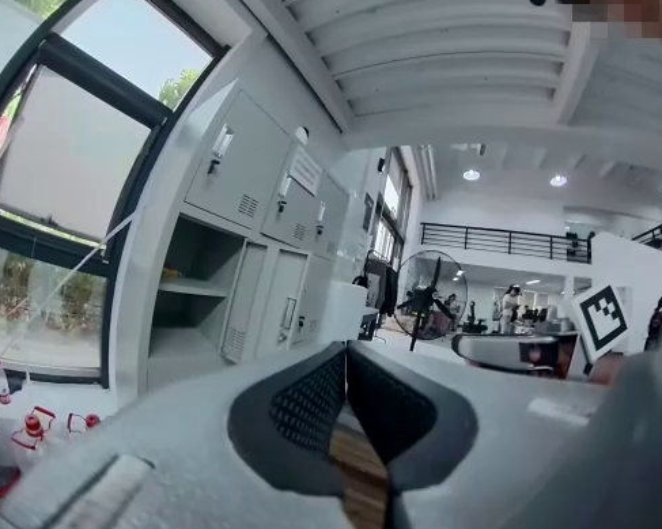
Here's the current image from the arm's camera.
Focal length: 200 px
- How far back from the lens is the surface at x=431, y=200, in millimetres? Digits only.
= 5847
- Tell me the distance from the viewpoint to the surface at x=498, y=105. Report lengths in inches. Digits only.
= 40.4
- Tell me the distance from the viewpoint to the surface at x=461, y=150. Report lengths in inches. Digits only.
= 160.3
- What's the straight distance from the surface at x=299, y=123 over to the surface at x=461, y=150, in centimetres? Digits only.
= 478.8
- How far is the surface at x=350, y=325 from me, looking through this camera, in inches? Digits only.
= 56.9
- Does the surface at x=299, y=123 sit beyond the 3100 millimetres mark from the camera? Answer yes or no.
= no
